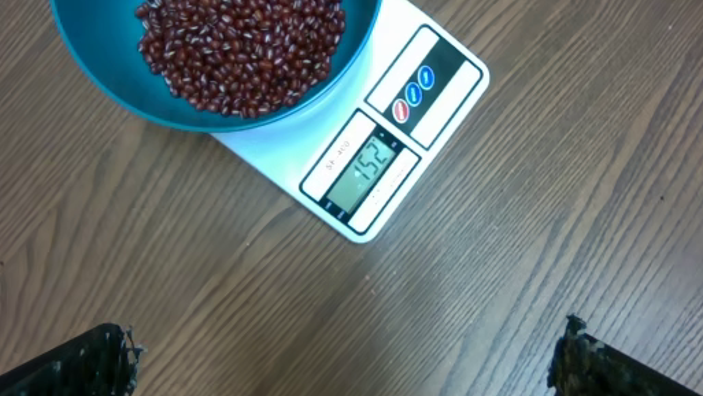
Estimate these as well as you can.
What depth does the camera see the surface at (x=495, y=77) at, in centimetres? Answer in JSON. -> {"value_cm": 32.1}
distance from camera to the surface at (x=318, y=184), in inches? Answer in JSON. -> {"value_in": 11.7}
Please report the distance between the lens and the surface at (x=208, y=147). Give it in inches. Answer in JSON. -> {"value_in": 12.4}
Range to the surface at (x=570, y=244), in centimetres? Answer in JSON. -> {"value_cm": 31.9}
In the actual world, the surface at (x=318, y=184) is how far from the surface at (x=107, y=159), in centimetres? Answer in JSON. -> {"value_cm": 15.4}
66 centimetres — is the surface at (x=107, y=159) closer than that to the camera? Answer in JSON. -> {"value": true}
